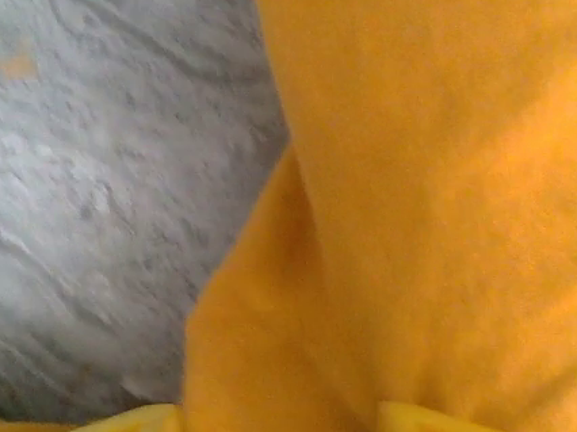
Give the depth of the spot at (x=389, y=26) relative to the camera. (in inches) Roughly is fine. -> ~4 inches
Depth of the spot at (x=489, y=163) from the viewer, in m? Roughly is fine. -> ~0.11 metres
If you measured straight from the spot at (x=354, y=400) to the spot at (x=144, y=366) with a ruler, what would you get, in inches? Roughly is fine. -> ~2 inches
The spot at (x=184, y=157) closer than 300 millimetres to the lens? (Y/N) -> Y
